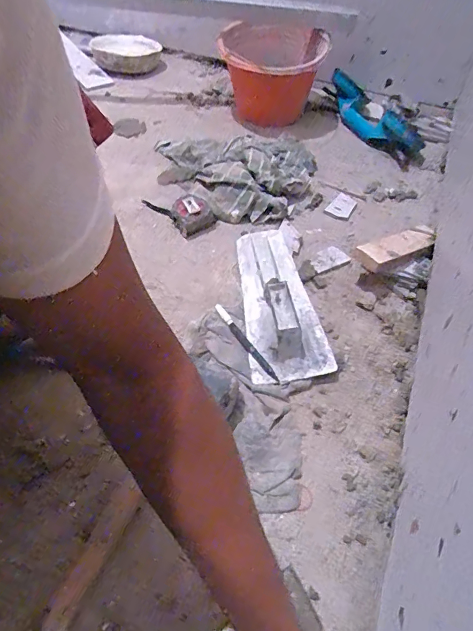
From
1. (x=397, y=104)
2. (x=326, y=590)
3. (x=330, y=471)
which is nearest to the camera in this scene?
(x=326, y=590)

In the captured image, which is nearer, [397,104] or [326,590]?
[326,590]

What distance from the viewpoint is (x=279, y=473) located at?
1.625ft

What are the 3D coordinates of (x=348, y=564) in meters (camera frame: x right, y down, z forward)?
(0.115, 0.257, 0.445)

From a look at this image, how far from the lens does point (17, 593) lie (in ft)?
1.37

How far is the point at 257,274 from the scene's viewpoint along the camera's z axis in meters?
0.69

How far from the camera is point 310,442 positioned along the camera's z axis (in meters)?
0.52

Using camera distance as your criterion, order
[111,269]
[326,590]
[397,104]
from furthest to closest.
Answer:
[397,104], [326,590], [111,269]

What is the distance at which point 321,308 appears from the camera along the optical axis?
65.9 cm

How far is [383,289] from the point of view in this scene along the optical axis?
684 mm

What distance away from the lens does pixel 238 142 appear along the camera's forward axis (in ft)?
2.83

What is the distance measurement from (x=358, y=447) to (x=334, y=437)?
0.03 meters

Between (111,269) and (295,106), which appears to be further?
(295,106)

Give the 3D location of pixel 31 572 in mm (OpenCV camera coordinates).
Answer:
(-205, 257, 431)

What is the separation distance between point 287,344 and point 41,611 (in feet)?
1.26

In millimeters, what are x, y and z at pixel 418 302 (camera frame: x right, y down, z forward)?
(284, -20, 670)

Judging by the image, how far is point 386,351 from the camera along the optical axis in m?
0.61

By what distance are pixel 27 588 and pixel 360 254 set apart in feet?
1.93

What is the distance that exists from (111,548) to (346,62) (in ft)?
4.10

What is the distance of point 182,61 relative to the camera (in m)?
1.18

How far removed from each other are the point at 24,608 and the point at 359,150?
3.270 ft

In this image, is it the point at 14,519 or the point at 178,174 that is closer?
the point at 14,519

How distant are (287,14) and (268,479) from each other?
97.0cm
